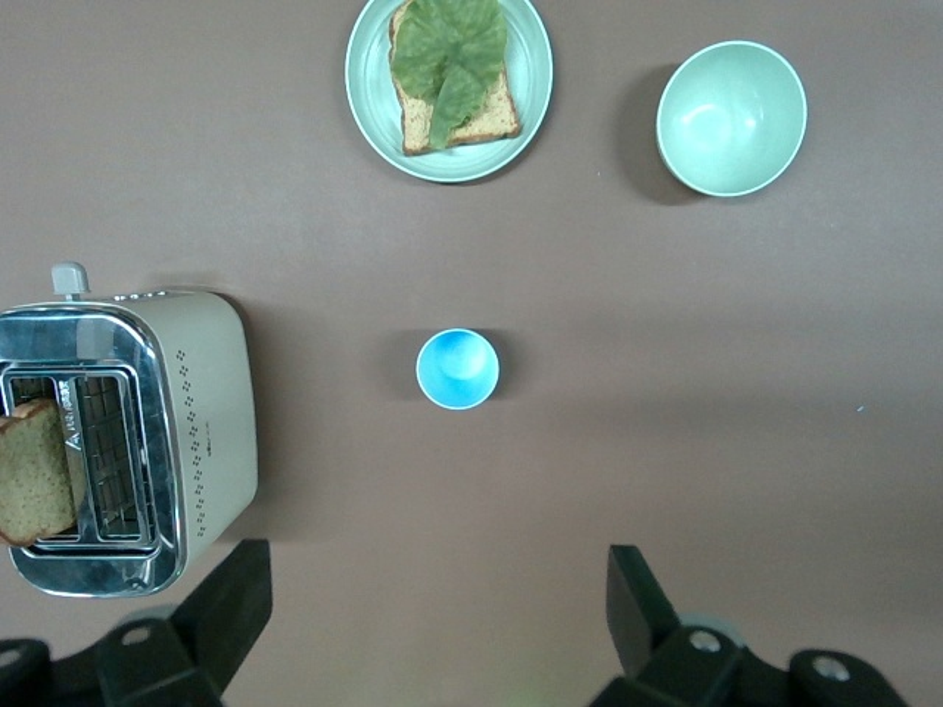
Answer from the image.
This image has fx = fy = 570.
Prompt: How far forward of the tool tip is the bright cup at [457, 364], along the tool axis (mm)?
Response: roughly 448 mm

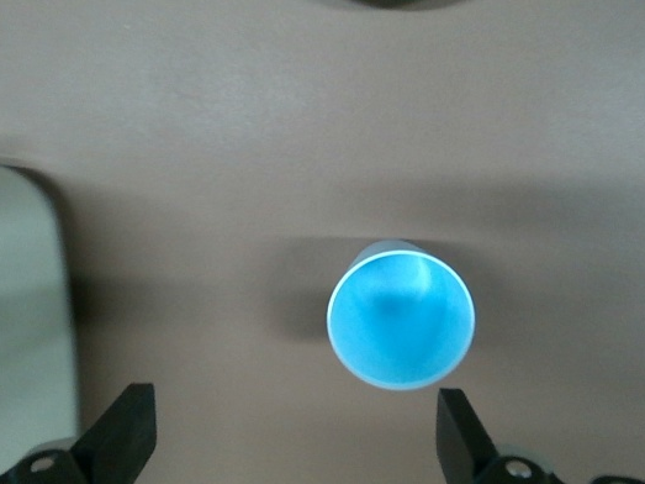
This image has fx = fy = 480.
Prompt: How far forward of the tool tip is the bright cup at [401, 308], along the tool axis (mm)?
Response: roughly 169 mm

